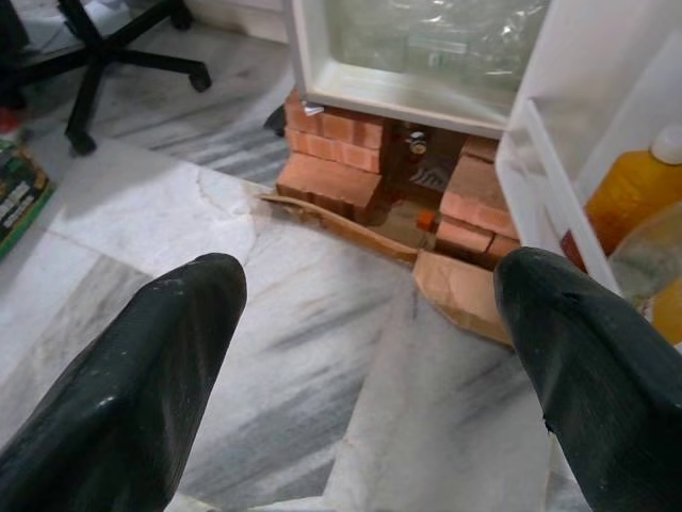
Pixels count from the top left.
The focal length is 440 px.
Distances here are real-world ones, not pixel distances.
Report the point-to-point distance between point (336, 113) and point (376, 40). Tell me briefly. Somewhere around 14.3 centimetres.
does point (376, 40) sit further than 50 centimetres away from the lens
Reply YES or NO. YES
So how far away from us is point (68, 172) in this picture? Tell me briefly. Roughly 110.0 centimetres from the viewpoint.
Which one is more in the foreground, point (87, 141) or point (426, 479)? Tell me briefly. That's point (426, 479).
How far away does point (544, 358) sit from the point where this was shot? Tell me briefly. Close to 7.9 centimetres.
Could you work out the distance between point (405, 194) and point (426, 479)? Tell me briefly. Roughly 56.1 centimetres.
